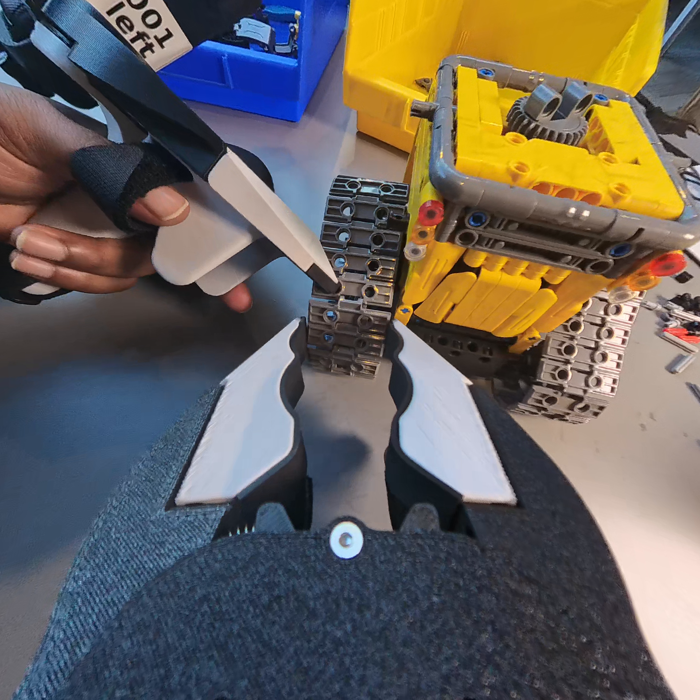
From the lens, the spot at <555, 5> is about 13.4 inches away.
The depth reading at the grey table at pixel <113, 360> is 6.6 inches.
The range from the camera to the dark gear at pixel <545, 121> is 4.1 inches.
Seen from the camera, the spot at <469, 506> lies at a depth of 2.4 inches.
